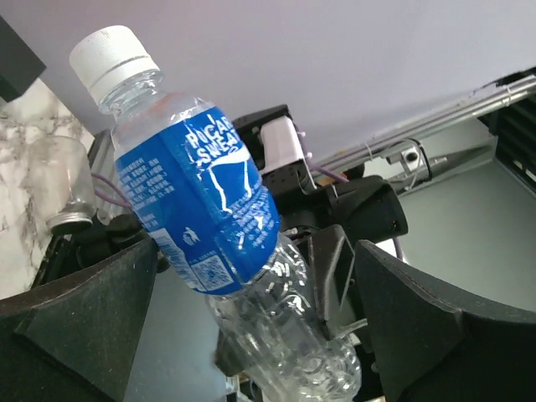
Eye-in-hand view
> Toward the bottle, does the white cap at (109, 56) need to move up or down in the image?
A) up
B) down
B
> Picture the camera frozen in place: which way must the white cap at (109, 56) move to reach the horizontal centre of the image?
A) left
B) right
B
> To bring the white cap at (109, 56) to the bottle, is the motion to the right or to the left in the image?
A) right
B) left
A
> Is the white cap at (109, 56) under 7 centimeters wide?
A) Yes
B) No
A
